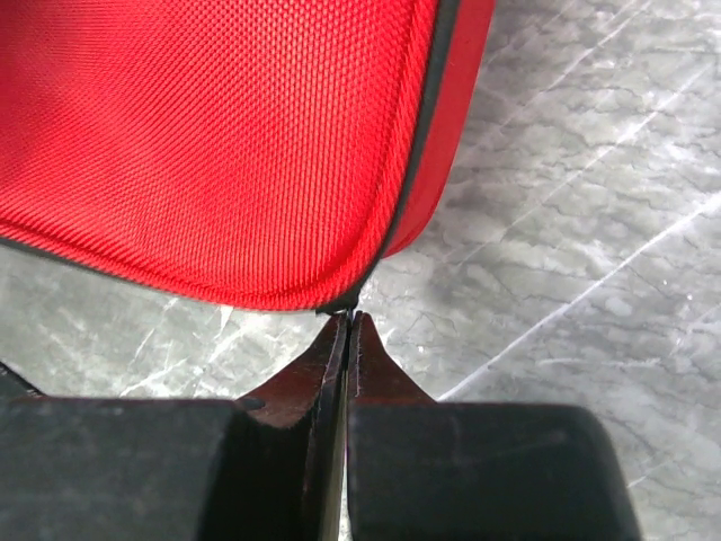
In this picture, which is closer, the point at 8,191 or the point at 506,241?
the point at 8,191

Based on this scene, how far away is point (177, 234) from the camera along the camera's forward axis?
0.111 m

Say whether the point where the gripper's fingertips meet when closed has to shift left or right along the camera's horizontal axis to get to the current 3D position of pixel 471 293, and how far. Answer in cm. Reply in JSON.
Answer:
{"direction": "right", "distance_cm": 5.0}

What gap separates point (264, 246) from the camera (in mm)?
105

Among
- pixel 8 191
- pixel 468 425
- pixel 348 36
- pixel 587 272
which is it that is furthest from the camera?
pixel 587 272

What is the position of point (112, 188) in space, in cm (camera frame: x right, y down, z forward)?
(-6.7, -2.1, 11.5)

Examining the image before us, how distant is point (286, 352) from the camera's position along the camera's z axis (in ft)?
0.718

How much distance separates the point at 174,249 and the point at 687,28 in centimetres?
19.3

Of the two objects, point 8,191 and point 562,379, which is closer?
point 8,191

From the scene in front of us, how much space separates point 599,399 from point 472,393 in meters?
0.052

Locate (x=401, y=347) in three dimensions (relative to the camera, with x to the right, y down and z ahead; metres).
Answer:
(0.015, 0.036, 0.203)

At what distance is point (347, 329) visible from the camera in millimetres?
126

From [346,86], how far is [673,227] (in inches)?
5.70

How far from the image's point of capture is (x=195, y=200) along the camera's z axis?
0.107 meters

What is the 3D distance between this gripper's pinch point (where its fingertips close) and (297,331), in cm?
7.4

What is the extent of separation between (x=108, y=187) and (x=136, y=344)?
0.154 meters

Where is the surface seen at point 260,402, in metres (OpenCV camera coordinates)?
(-0.018, 0.022, 0.073)

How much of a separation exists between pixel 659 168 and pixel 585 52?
53 mm

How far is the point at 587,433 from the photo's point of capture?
0.032 metres

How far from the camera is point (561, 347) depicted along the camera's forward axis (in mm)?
185

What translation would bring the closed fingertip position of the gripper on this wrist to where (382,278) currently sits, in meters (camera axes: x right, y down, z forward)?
(0.011, -0.014, 0.052)

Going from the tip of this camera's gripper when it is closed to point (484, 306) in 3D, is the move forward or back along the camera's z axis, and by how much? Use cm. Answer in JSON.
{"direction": "forward", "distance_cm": 4.2}

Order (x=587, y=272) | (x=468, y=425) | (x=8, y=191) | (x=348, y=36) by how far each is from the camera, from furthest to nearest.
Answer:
(x=587, y=272) > (x=8, y=191) > (x=348, y=36) > (x=468, y=425)

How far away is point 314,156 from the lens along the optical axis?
0.329ft

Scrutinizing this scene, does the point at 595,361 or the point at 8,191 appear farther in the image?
the point at 595,361

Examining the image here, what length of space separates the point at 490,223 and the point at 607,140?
0.055 metres

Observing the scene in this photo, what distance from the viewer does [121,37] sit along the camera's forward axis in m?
0.105
